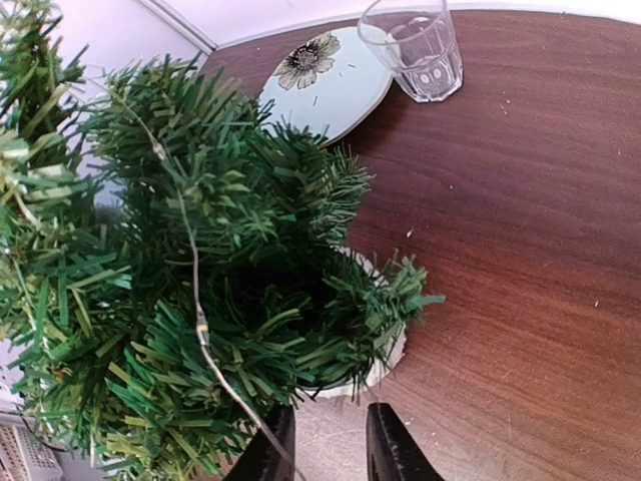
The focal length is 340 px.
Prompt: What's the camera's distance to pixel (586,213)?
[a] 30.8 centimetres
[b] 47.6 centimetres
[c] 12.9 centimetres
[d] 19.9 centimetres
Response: d

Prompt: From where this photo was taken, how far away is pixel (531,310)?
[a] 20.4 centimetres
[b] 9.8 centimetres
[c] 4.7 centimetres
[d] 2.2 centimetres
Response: a

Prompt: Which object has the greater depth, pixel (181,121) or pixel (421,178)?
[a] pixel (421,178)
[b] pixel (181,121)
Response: a

